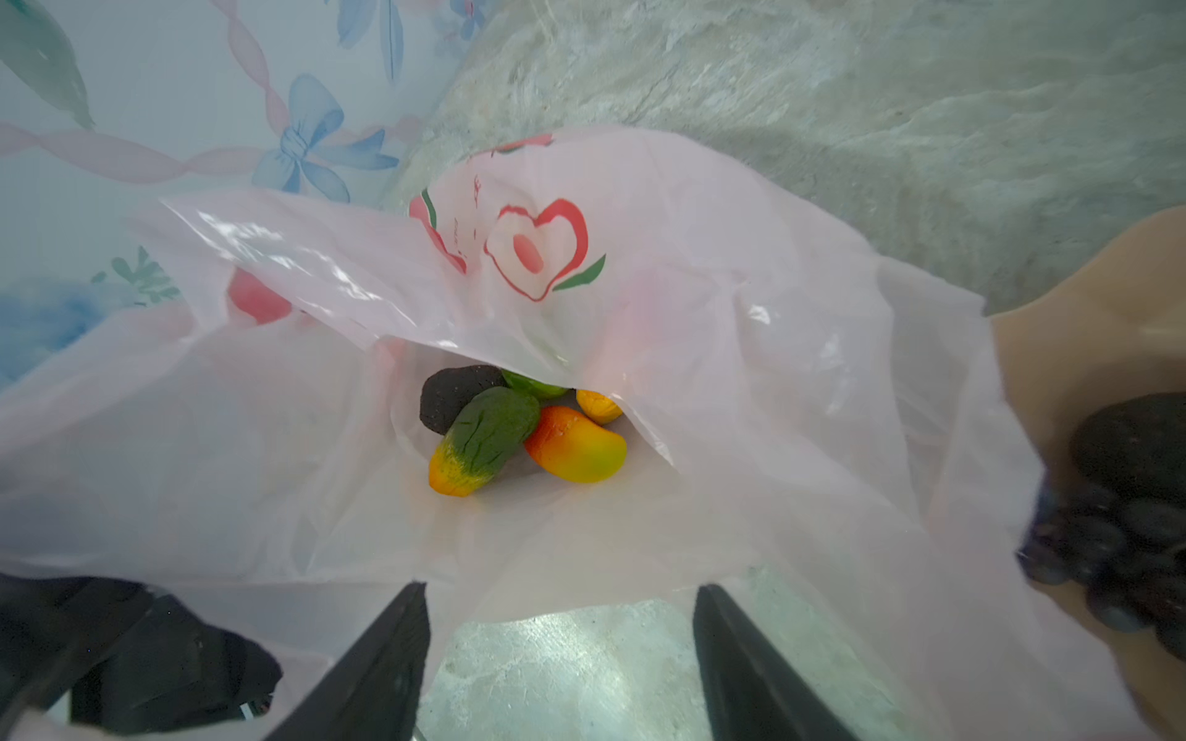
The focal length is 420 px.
In the wrist camera's frame, what's the left/right, up/down and forward/back translation from the red-orange mango at (576, 452) to the green-and-yellow mango at (480, 443)? [inches] Count right and up and forward as positive.
[-2.4, 0.3, -0.5]
Is the 3.6 in opening of the gripper wide enough for the red-orange mango at (576, 452)? Return a boolean.
true
